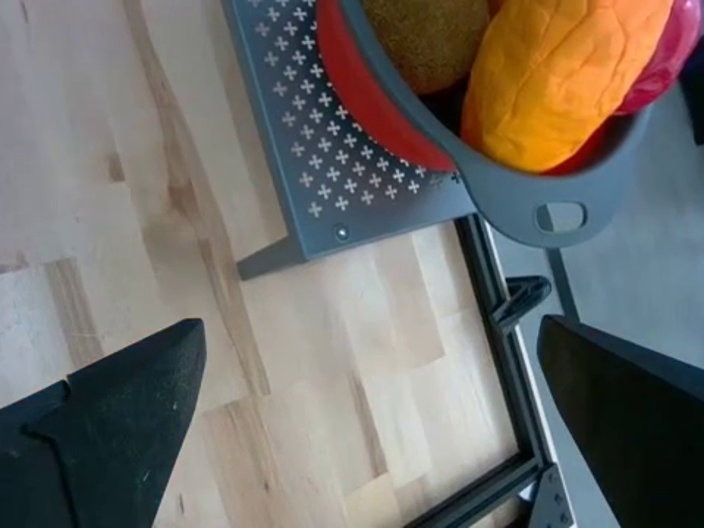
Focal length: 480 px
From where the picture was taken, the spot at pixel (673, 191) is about two hundred seven centimetres away.
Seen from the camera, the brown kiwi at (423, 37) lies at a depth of eighteen centimetres.
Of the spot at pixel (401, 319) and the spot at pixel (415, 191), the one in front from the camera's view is the spot at pixel (415, 191).
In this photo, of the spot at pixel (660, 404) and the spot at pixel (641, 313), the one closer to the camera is the spot at pixel (660, 404).
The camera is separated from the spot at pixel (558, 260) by one hundred seventy centimetres.
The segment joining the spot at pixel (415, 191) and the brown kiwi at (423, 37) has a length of ten centimetres.
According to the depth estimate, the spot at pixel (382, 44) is nineteen centimetres from the camera.
